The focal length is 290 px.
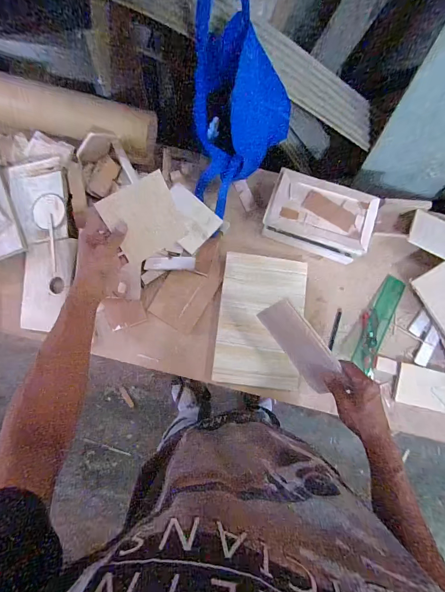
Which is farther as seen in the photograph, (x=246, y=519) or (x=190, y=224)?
(x=190, y=224)

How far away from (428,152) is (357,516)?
87.3 cm

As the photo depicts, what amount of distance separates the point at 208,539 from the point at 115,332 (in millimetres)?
503

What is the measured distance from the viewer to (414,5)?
0.681m

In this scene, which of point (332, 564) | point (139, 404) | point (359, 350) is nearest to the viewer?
point (332, 564)

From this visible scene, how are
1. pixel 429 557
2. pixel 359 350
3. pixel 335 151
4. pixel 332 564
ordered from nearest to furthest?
pixel 332 564 → pixel 429 557 → pixel 359 350 → pixel 335 151

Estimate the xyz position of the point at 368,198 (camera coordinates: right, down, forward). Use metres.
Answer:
(0.314, -0.208, 0.667)

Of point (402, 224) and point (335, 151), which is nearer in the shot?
point (402, 224)

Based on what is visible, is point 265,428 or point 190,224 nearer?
point 265,428

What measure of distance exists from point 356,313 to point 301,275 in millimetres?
157

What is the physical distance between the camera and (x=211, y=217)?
2.165 ft

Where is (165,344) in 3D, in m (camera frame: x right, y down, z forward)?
(-0.128, 0.110, 0.635)

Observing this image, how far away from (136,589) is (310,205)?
66.7 cm

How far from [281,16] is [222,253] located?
0.677 metres

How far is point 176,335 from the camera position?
25.27 inches

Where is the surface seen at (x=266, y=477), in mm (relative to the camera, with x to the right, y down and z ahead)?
(46, 191, 294)

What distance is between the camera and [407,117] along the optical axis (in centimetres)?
75.0

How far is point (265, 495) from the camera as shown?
10.31 inches

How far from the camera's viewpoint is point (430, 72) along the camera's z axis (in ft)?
2.225

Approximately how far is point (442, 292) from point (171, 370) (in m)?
0.644

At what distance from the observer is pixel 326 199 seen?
665mm

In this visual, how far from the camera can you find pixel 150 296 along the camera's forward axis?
0.650 metres

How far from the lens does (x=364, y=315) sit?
0.683 metres
